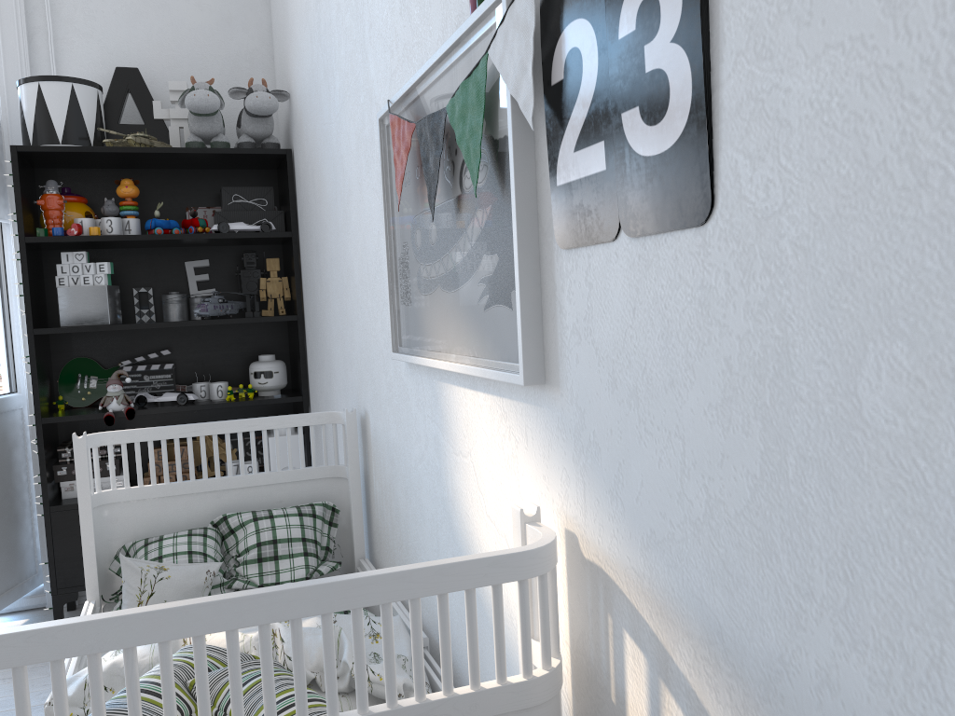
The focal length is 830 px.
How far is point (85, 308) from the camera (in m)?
2.854
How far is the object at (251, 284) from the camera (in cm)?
318.2
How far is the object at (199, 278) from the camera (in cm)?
322.1
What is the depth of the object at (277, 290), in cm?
315.0
